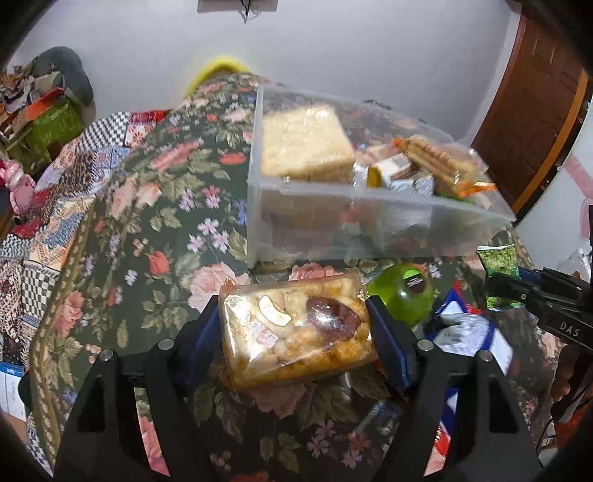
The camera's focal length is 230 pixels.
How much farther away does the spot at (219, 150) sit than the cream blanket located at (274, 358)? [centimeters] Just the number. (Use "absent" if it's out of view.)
absent
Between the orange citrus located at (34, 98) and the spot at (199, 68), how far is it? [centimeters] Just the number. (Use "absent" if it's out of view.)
absent
